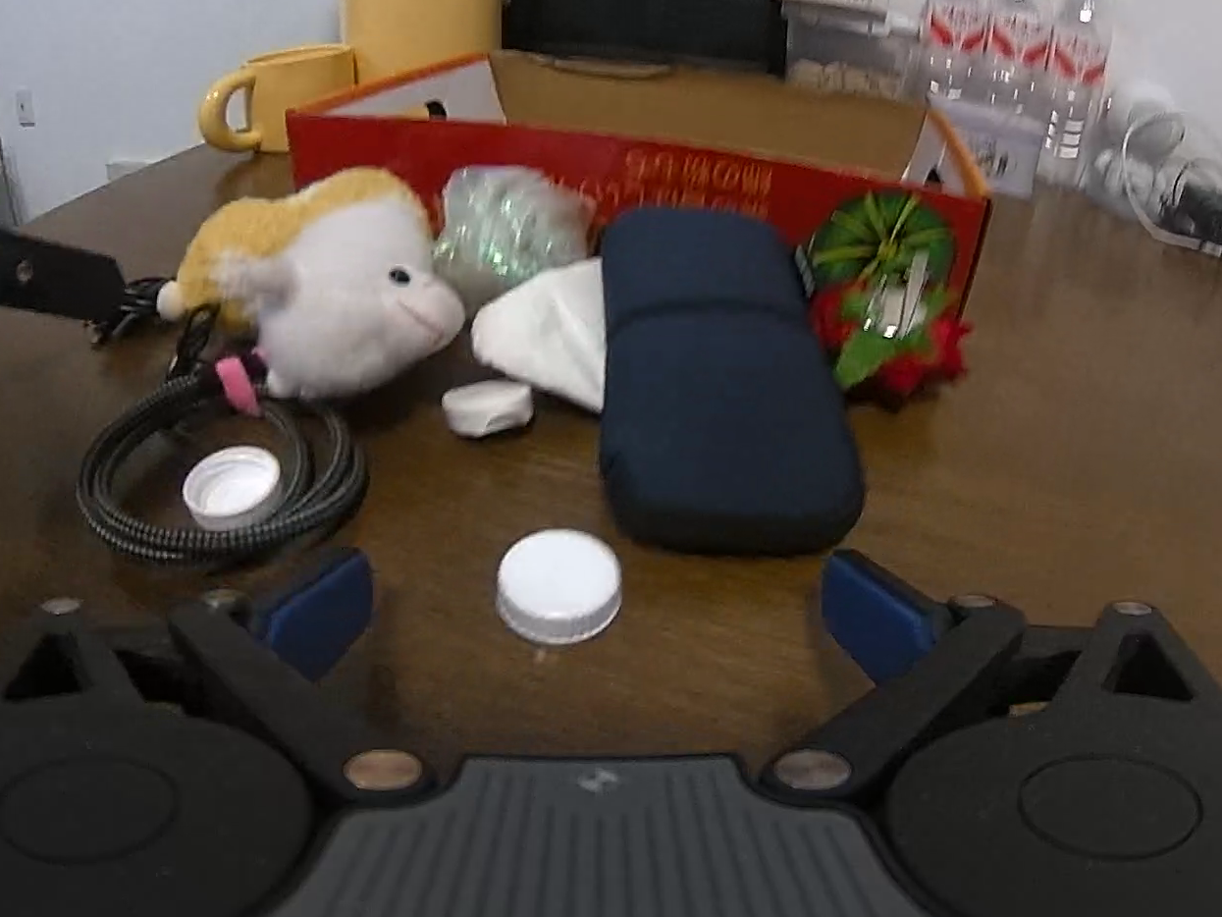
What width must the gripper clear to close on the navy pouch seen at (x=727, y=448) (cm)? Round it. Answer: about 7 centimetres
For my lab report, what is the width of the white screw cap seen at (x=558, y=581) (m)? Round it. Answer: about 0.03 metres
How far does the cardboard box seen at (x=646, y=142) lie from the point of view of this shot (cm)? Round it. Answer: about 28 centimetres
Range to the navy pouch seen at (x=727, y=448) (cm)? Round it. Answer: about 19 centimetres
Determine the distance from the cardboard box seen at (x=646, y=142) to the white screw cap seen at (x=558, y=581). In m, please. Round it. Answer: about 0.18 metres
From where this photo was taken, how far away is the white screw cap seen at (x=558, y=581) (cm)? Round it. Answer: about 17 centimetres
